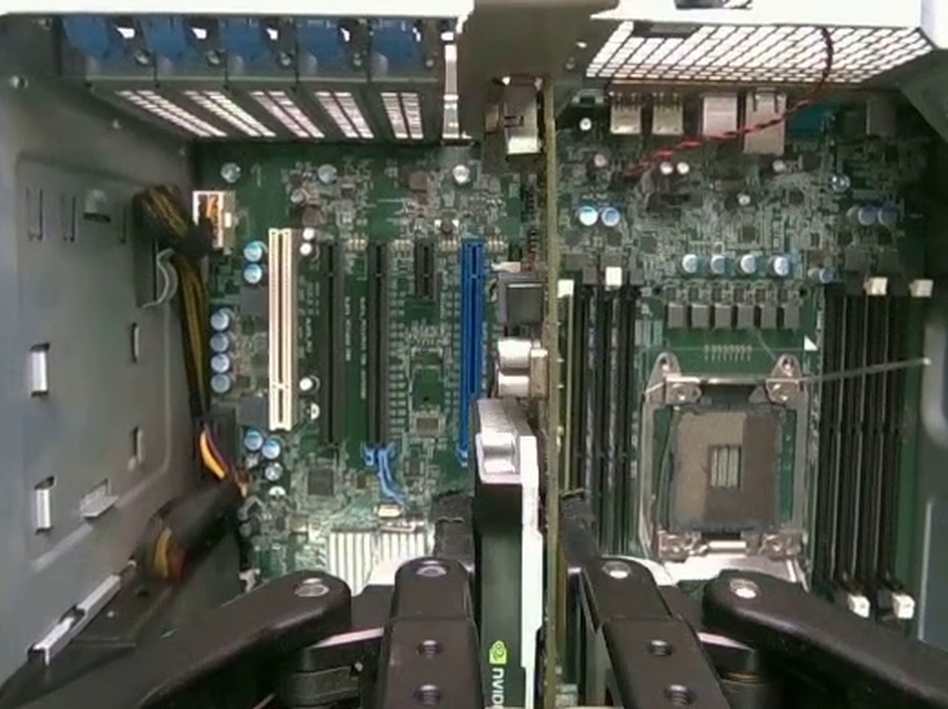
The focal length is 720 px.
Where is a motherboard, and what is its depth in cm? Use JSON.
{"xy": [741, 291], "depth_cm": 32.1}
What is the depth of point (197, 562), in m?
0.26
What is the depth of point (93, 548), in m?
0.23
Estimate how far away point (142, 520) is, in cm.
26.2
